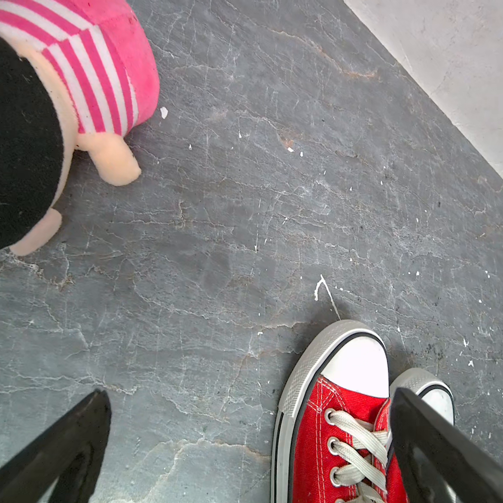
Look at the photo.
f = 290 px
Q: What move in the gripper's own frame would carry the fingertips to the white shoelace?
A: right 84 millimetres, down 118 millimetres, forward 61 millimetres
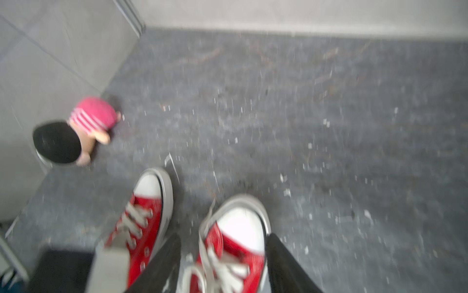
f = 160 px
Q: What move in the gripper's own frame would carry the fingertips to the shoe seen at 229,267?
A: right 5 millimetres, down 137 millimetres, forward 62 millimetres
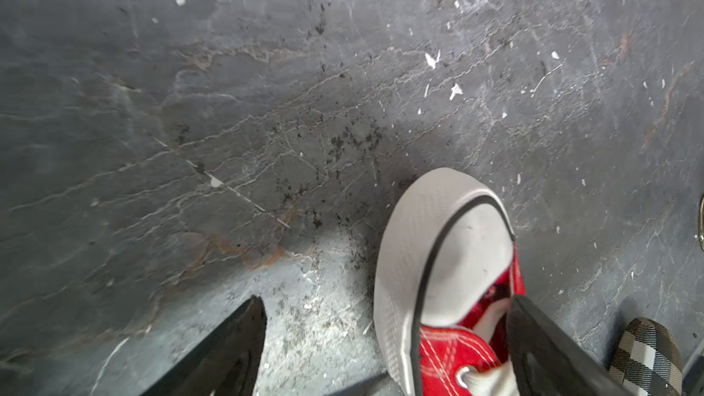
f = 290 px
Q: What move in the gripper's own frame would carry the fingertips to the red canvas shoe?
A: right 24 millimetres, up 1 millimetre, forward 17 millimetres
